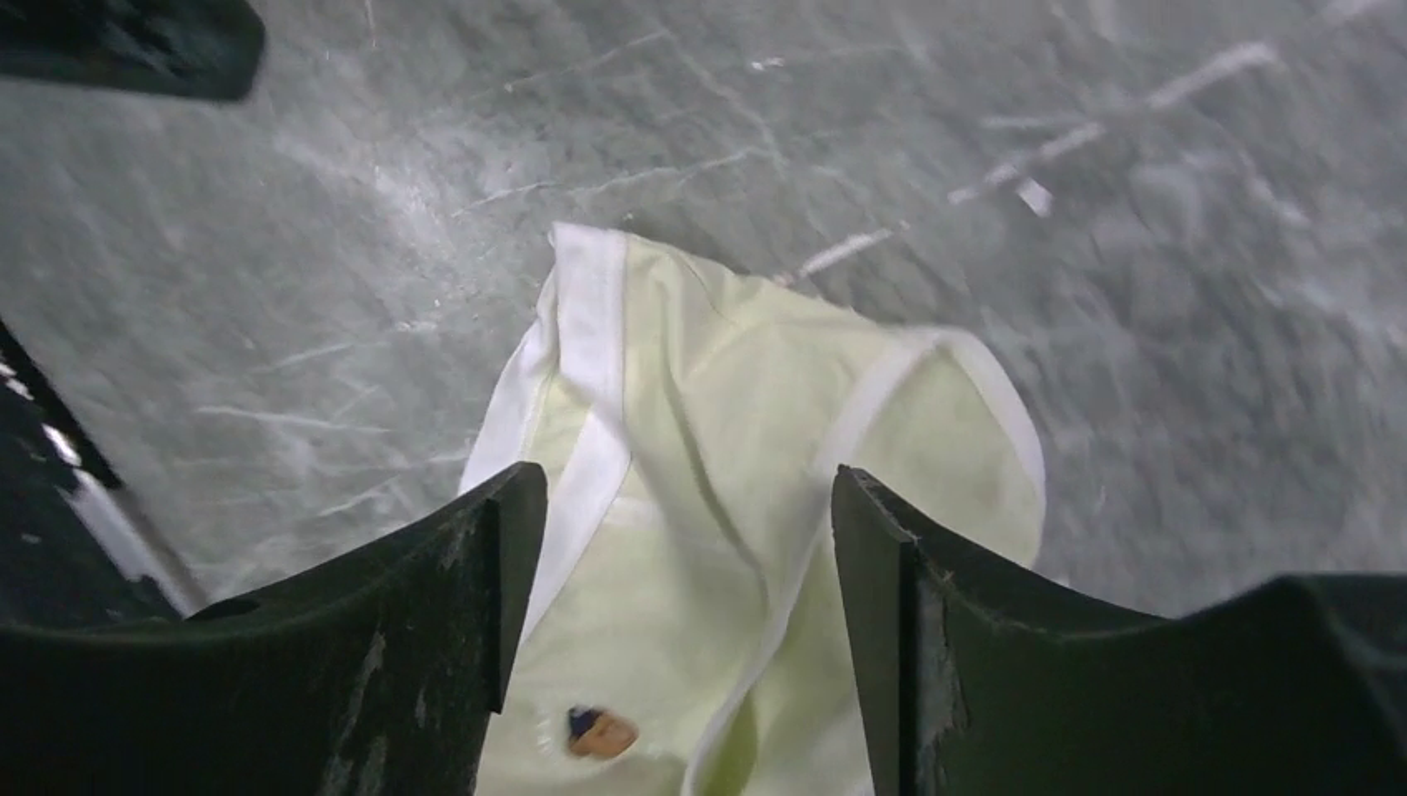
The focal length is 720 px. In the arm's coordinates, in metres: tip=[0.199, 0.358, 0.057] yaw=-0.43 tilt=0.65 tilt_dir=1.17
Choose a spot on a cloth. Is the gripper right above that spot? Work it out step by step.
Cloth: at (696, 385)
Where the gripper would land: (694, 455)
Gap right in the image ~ 0.001 m
Gap up in the image ~ 0.017 m
Image right, in the arm's axes = (cos(yaw), sin(yaw)) = (cos(-0.43), sin(-0.43)) = (0.909, -0.417)
Image up, in the arm's axes = (-sin(yaw), cos(yaw)) = (0.417, 0.909)
Move = gap right * image right + gap up * image up = 0.001 * (0.909, -0.417) + 0.017 * (0.417, 0.909) = (0.008, 0.015) m
Goal = tip + move = (0.199, 0.358) + (0.008, 0.015) = (0.207, 0.373) m
Distance to move = sqrt(0.008**2 + 0.015**2) = 0.017 m
Lined up (within 0.02 m)? 0.017 < 0.02, so yes
